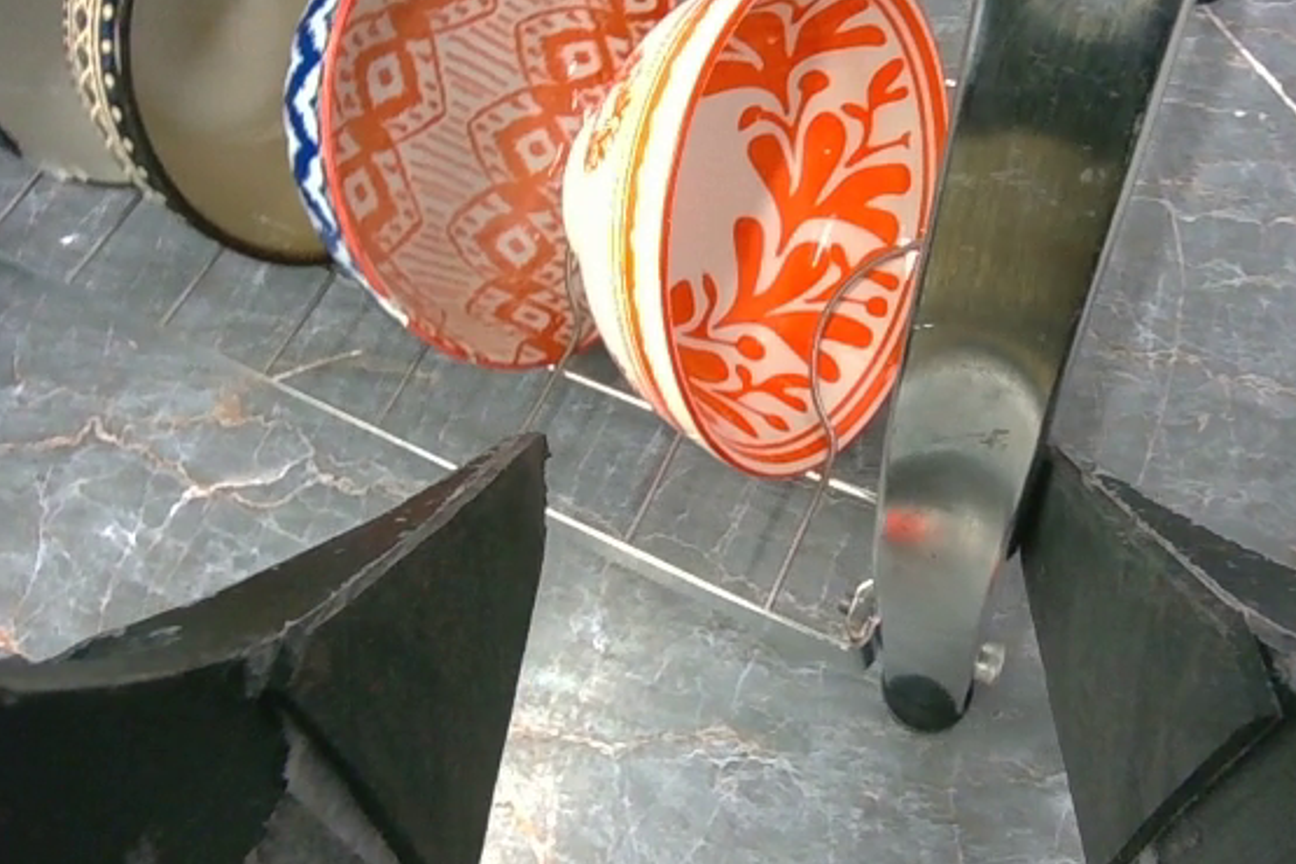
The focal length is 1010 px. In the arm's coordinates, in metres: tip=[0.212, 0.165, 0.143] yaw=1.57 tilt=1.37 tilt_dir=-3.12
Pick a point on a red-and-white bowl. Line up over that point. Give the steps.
Red-and-white bowl: pixel (804, 190)
Spot straight below the gripper: (840, 634)
Error right in the picture ~ -0.001 m
Error up in the picture ~ 0.090 m
Picture right, in the arm's axes = (cos(yaw), sin(yaw)) = (cos(1.57), sin(1.57)) = (0.001, 1.000)
Picture up, in the arm's axes = (-sin(yaw), cos(yaw)) = (-1.000, 0.001)
Move = error right * picture right + error up * picture up = -0.001 * (0.001, 1.000) + 0.090 * (-1.000, 0.001) = (-0.090, -0.001) m
New position = tip + move = (0.212, 0.165) + (-0.090, -0.001) = (0.122, 0.164) m
Length of the move = sqrt((-0.090)**2 + (-0.001)**2) = 0.090 m
Lined up before the move (within 0.02 m)? 0.090 >= 0.02, so no
